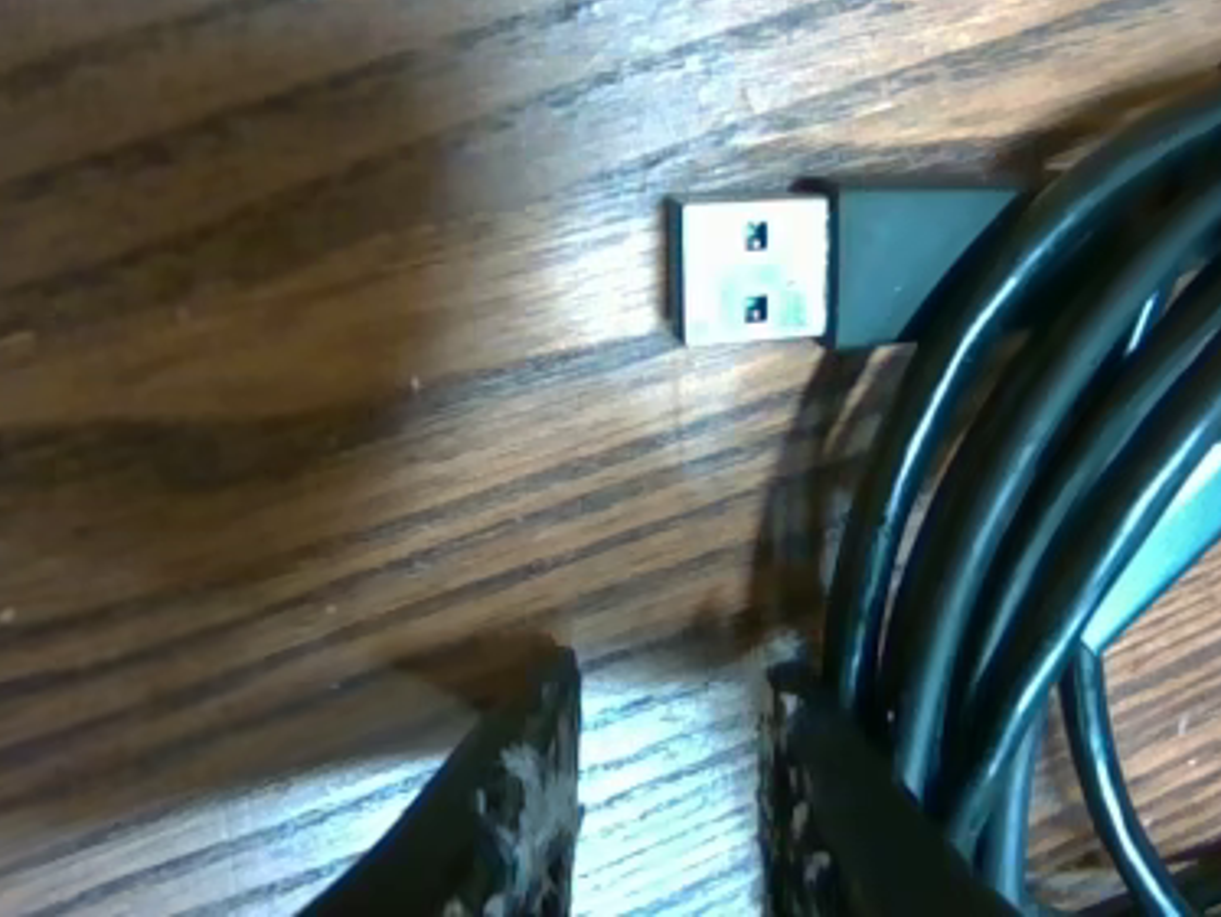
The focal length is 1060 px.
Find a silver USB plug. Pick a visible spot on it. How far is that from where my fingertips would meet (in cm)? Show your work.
Where the fingertips would meet: pixel (674, 707), depth ≈ 9.5 cm
Silver USB plug: pixel (752, 243), depth ≈ 9.0 cm
Ahead = object depth − fingertip depth = 9.0 − 9.5 = -0.5 cm
Right of the fingertips ≈ 0.7 cm
Down from the fingertips ≈ -4.1 cm
Straight-line distance = √(ahead² + right² + down²) = √((-0.5)² + 0.7² + (-4.1)²) = 4.2 cm
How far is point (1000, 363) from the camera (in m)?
0.10
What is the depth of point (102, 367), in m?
0.08
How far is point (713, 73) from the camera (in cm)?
8.7
